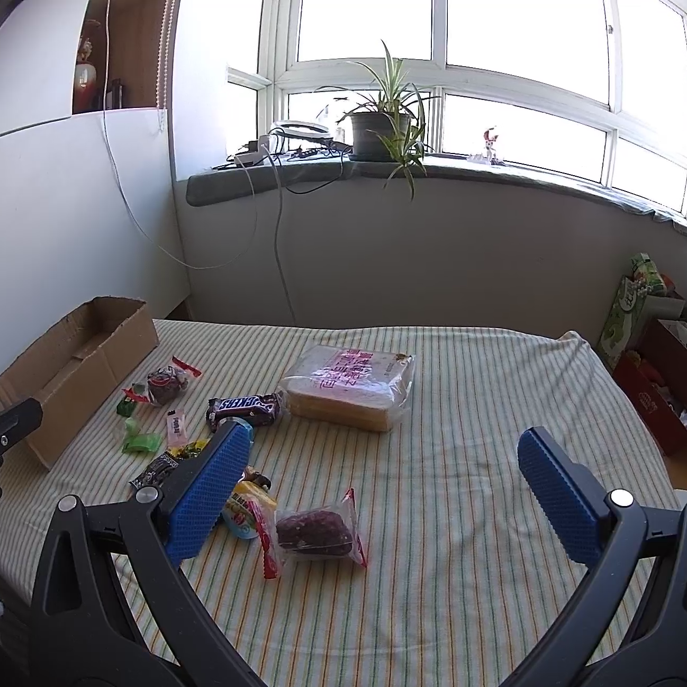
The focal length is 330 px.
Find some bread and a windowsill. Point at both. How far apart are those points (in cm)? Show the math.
Bread: pixel (356, 388), depth ≈ 26.3 cm
Windowsill: pixel (213, 187), depth ≈ 63.2 cm
Gap across the image ≈ 53.7 cm
Depth gap = 63.2 - 26.3 = 36.9 cm
Straight-line distance = √(gap across the image² + depth gap²) = √(53.7² + 36.9²) = 65.2 cm
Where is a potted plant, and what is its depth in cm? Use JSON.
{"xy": [392, 118], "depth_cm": 55.7}
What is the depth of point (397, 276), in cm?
72.5
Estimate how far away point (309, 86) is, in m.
1.065
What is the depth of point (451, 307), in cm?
76.3
